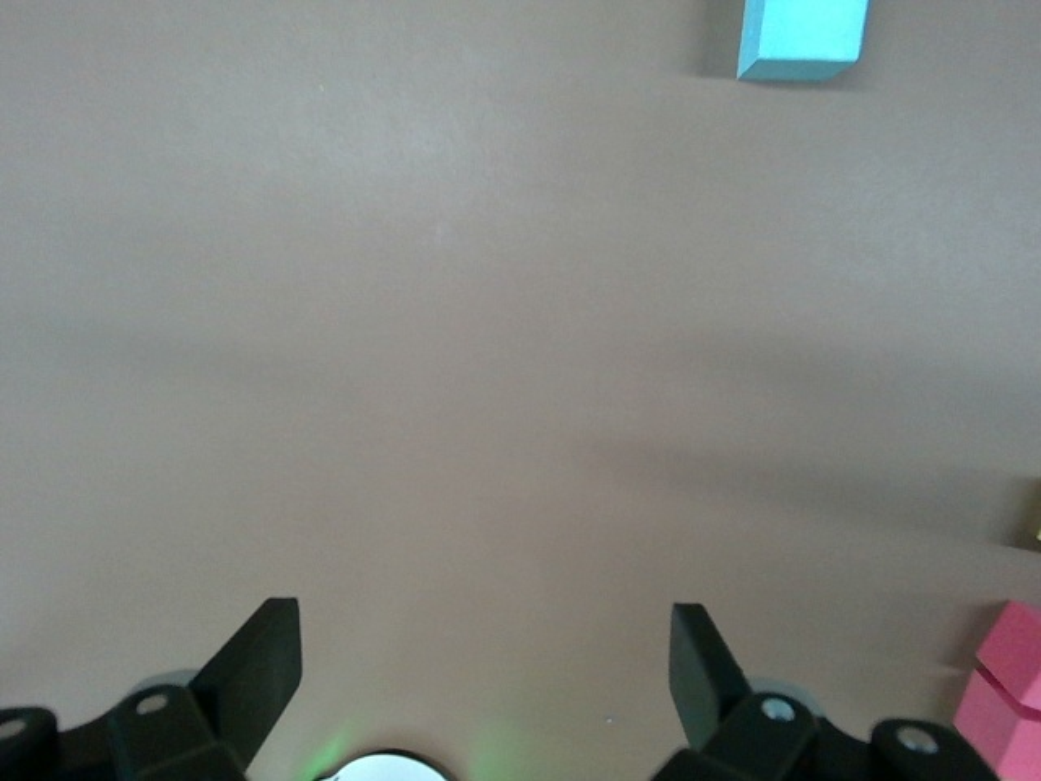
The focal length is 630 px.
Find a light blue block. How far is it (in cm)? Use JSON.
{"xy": [792, 39], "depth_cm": 38.6}
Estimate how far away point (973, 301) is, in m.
0.476
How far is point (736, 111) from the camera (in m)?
0.457
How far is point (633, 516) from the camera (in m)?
0.546
